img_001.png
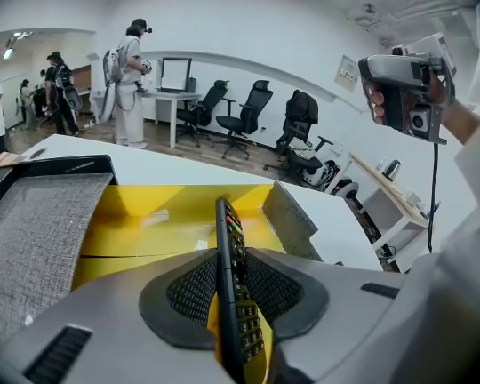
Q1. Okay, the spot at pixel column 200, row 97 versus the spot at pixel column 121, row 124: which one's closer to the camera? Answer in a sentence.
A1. The spot at pixel column 121, row 124 is nearer.

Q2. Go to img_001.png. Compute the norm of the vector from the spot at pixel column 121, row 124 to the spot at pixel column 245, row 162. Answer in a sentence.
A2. The distance is about 1.85 m.

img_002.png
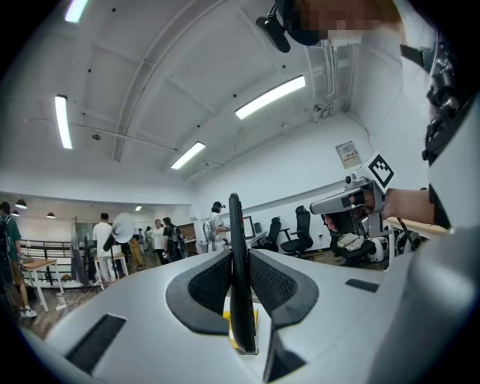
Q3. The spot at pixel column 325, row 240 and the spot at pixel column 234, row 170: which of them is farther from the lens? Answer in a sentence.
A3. That would be the spot at pixel column 234, row 170.

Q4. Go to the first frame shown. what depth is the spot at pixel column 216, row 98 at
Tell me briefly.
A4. Approximately 1.84 m.

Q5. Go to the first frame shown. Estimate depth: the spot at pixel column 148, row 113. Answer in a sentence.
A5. The camera is 2.20 m from the spot at pixel column 148, row 113.

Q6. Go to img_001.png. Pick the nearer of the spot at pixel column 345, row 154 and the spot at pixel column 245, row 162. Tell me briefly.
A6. the spot at pixel column 245, row 162

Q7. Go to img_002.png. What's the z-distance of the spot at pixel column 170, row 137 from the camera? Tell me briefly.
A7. Depth: 2.42 m.

